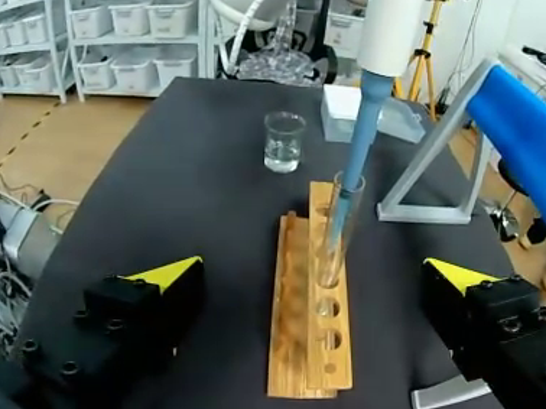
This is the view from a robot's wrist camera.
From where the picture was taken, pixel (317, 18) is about 141.0 centimetres away.
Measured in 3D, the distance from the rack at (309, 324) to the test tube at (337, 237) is 8.2 centimetres.
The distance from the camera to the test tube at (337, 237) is 22.6 centimetres.
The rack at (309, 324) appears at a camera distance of 24.5 centimetres.
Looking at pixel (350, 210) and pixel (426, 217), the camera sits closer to pixel (350, 210).
